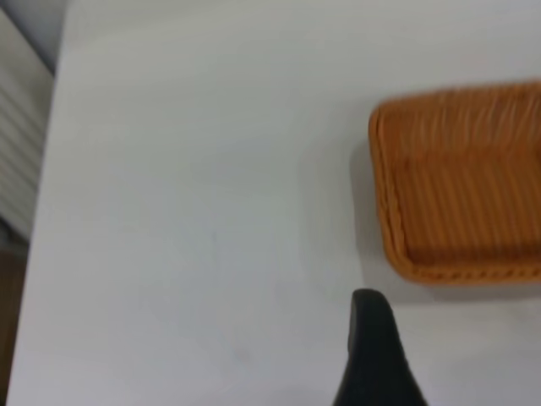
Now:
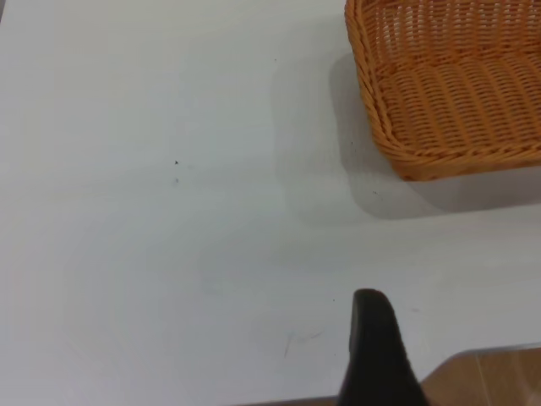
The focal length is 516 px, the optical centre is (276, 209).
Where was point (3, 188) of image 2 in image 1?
[66, 251]
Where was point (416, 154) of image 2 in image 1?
[419, 272]
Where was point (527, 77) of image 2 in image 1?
[524, 180]
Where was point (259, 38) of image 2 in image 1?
[289, 119]
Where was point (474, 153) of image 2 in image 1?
[468, 276]
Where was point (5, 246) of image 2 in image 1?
[69, 306]
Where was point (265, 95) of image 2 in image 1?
[293, 176]
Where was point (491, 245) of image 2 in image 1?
[477, 334]
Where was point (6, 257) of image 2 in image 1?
[70, 316]
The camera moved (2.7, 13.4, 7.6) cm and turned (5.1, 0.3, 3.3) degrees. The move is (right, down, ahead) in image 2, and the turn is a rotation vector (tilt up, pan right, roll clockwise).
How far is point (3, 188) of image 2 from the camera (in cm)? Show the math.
In image 1: (66, 251)
Lens distortion: small
Without the rotation = (66, 251) rotated by (-5.1, -0.3, -3.3) degrees = (64, 310)
Disparity in y = 310 - 188 = 122 px
Pixels from centre = 310 - 209 = 101 px
Depth = (focal length · move down - pixels from centre · move ahead) / disparity = (516 · 13.4 - 101 · 7.6) / 122 = (6914.4 - 767.6) / 122 = 6146.8 / 122 = 50.4 cm
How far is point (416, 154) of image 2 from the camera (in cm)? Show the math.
In image 1: (419, 272)
Lens distortion: small
Without the rotation = (419, 272) rotated by (-5.1, -0.3, -3.3) degrees = (423, 311)
Disparity in y = 311 - 154 = 157 px
Pixels from centre = 311 - 209 = 102 px
Depth = (focal length · move down - pixels from centre · move ahead) / disparity = (516 · 13.4 - 102 · 7.6) / 157 = (6914.4 - 775.2) / 157 = 6139.2 / 157 = 39.1 cm
